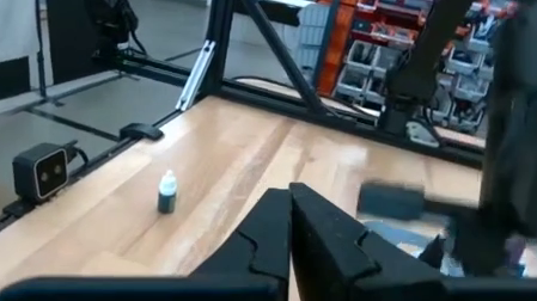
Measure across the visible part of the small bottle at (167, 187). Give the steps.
Actual size ≈ 4.6 cm
Edge pixels: (167, 171), (167, 213)
Size in the image = 213 - 171 = 42 px
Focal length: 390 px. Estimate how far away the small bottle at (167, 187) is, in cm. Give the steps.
Distance = focal length × actual size / size in the image = 390 × 4.6 / 42 = 42.7 cm
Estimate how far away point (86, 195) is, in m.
0.423
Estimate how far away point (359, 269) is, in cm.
6.1
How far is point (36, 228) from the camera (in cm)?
36.5
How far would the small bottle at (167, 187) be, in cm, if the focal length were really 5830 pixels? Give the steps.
Distance = focal length × actual size / size in the image = 5830 × 4.6 / 42 = 638.5 cm
